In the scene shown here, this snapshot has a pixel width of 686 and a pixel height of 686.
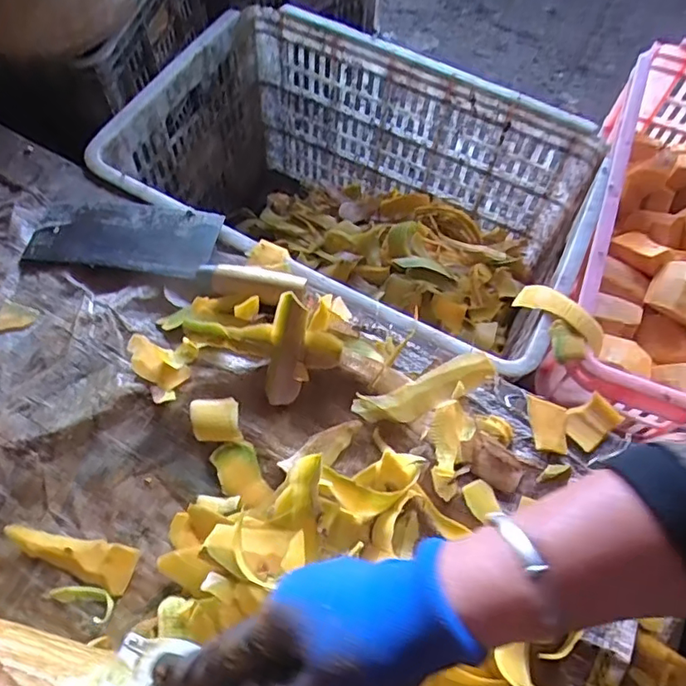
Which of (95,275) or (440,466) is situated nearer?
(440,466)

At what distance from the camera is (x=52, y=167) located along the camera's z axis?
0.58 metres

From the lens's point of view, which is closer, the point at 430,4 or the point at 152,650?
the point at 152,650

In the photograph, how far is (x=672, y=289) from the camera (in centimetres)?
63.8

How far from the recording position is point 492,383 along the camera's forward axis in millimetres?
479

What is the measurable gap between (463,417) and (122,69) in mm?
621

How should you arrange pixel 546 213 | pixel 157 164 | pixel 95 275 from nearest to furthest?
pixel 95 275 → pixel 157 164 → pixel 546 213

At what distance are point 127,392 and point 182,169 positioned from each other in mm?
391

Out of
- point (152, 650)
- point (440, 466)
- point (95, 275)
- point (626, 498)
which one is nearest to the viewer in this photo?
point (626, 498)

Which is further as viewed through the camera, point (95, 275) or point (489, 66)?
point (489, 66)

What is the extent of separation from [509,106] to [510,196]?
0.469 ft

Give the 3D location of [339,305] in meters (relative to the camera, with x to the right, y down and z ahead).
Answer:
(-0.003, -0.035, 0.514)

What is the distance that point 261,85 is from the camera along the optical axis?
2.707 feet

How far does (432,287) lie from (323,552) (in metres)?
0.39

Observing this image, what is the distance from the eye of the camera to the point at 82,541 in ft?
1.32

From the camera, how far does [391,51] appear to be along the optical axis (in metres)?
0.68

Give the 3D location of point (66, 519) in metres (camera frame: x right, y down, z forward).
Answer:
(-0.207, 0.132, 0.411)

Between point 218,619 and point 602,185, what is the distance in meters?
0.56

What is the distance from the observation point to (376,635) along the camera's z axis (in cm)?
25.3

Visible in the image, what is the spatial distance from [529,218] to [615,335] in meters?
0.24

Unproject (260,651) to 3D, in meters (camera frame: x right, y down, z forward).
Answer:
(-0.041, 0.152, 0.269)

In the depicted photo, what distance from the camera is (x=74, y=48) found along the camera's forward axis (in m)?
0.63

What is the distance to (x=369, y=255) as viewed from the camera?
74.4 centimetres
